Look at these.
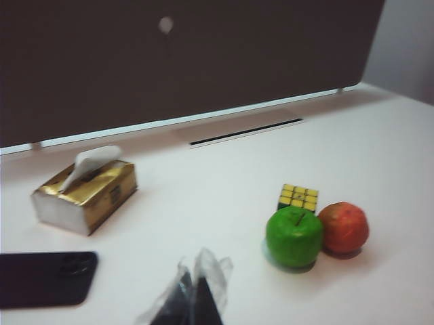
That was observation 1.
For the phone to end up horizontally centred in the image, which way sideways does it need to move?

right

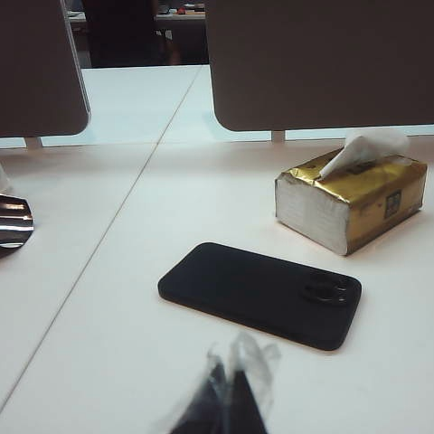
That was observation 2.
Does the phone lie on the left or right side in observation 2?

right

